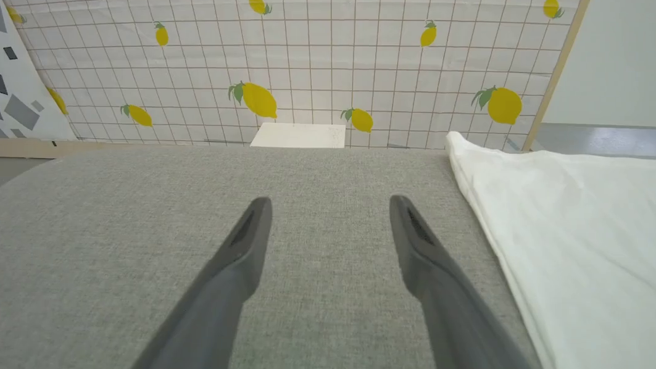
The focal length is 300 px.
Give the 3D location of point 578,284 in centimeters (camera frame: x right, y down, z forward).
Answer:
(12.4, 5.0, 14.9)

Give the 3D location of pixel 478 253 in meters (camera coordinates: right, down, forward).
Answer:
(0.083, 0.038, 0.168)

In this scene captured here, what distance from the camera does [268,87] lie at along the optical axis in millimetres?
750

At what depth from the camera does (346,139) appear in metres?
0.82

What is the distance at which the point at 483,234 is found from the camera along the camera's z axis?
0.18 m

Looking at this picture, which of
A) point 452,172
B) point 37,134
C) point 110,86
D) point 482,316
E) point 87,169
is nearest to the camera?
point 482,316

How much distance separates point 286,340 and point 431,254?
0.268ft

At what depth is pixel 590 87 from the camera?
0.87 metres

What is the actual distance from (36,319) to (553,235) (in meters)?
0.28

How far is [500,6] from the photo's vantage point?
2.009ft

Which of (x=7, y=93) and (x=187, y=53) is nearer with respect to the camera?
(x=187, y=53)

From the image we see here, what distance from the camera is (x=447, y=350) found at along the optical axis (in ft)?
0.22

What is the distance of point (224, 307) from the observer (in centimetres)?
7.1

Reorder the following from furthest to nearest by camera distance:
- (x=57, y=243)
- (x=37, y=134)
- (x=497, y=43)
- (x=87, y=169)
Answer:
(x=37, y=134)
(x=497, y=43)
(x=87, y=169)
(x=57, y=243)

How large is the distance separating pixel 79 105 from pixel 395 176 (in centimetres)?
97.9

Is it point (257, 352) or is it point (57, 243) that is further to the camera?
point (57, 243)

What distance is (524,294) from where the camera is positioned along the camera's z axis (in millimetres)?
146

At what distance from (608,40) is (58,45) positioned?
1.43m

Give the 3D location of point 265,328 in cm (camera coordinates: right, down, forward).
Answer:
(-2.8, 6.5, 13.4)

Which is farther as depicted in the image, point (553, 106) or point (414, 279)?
point (553, 106)

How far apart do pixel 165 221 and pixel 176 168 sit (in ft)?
0.25

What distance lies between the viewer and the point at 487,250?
0.558ft

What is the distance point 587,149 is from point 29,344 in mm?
1335
